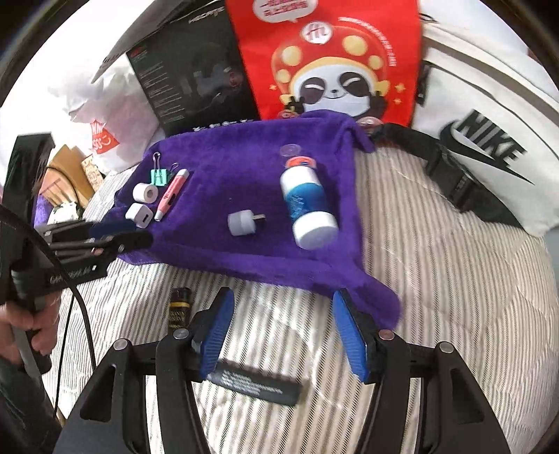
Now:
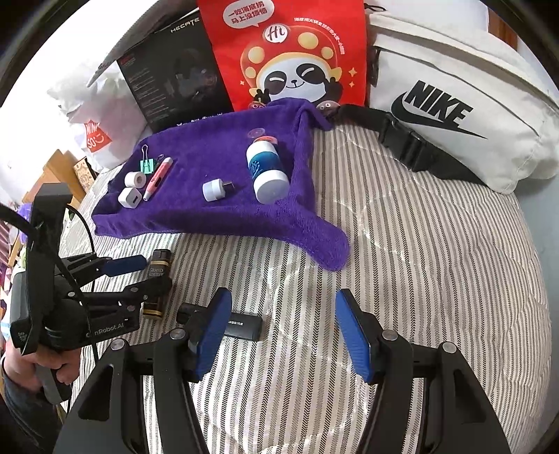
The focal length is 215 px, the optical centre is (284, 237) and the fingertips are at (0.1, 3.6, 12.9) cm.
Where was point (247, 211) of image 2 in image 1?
[286, 260]
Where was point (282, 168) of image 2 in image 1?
[329, 208]
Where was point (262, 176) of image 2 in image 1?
[306, 218]
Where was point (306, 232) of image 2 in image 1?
[355, 293]
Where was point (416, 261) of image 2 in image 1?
[459, 320]
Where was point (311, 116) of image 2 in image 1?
[354, 136]
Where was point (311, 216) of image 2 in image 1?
[362, 275]
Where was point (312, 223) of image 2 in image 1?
[363, 283]
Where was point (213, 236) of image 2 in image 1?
[241, 280]
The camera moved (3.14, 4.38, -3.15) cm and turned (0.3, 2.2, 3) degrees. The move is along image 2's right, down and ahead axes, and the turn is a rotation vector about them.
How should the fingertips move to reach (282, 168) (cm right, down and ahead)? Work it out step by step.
In image 1: (329, 208)
Lens distortion: small
With the camera's turn undone = (329, 208) rotated by (-0.3, -2.2, -3) degrees = (319, 207)
Disparity in y = 207 - 168 = 39 px
Pixels from centre = 207 - 237 = -30 px
Depth = (focal length * move down - pixels from centre * move ahead) / disparity = (215 * 4.38 - (-30) * (-3.15)) / 39 = (941.7 - 94.5) / 39 = 847.2 / 39 = 21.7 cm
Right of the camera ≈ -0.2 cm
Down from the camera ≈ -7.2 cm
From the fingertips = (right, down, depth) - fingertips = (-0.2, -7.2, 21.7) - (0.1, 3.6, 12.9) = (-0.3, -10.8, 8.8) cm
Is that point where the fingertips would close? no
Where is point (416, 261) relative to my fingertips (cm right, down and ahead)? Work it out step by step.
In image 1: (459, 320)
Lens distortion: too large to triangulate
Depth ≈ 16.8 cm
Right of the camera ≈ 12.0 cm
Down from the camera ≈ 2.2 cm
From the fingertips = (right, down, depth) - fingertips = (12.0, 2.2, 16.8) - (0.1, 3.6, 12.9) = (11.9, -1.4, 3.9) cm
Is that point where the fingertips would close? no
